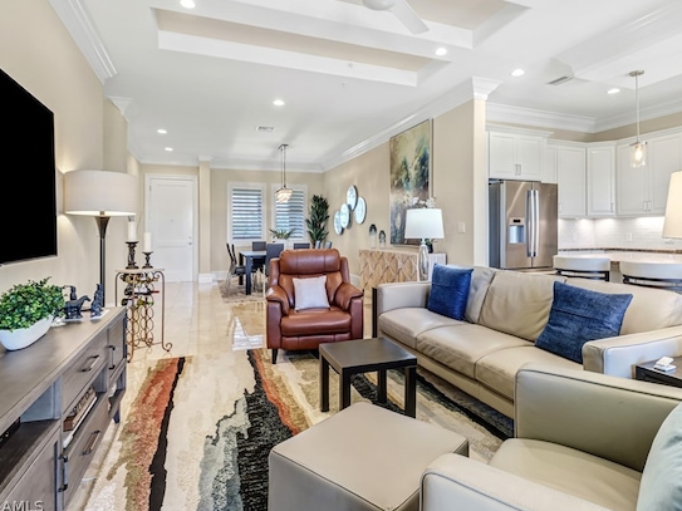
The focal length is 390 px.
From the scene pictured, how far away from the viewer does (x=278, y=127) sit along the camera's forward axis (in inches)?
255

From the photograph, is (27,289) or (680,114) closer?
(27,289)

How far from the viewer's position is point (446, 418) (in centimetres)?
238

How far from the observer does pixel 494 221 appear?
469 cm

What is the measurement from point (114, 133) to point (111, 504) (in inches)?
185

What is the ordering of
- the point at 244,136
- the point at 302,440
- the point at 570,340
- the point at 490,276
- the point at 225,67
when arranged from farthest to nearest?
1. the point at 244,136
2. the point at 225,67
3. the point at 490,276
4. the point at 570,340
5. the point at 302,440

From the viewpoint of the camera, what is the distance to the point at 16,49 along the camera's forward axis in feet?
7.30

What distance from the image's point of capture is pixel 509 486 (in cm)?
80

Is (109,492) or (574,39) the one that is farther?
(574,39)

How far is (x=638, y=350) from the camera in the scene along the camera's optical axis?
1728 millimetres

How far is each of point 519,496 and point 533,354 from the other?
166cm

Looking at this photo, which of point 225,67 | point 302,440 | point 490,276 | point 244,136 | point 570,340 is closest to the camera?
point 302,440

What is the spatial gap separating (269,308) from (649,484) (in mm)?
2909

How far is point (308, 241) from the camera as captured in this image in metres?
10.1

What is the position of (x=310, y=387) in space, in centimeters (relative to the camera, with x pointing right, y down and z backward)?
(-22, 97, -291)

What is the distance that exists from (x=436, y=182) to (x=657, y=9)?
2.70 meters

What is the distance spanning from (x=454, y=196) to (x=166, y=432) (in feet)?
12.8

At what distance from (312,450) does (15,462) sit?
0.88 metres

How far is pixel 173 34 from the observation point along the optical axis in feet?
11.9

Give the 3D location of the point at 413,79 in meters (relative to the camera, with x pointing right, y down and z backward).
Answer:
(0.85, -2.04, -4.50)

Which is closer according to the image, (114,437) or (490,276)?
(114,437)

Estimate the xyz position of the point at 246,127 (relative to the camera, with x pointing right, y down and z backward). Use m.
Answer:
(-1.54, -2.11, -6.50)

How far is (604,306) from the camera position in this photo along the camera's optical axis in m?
2.08
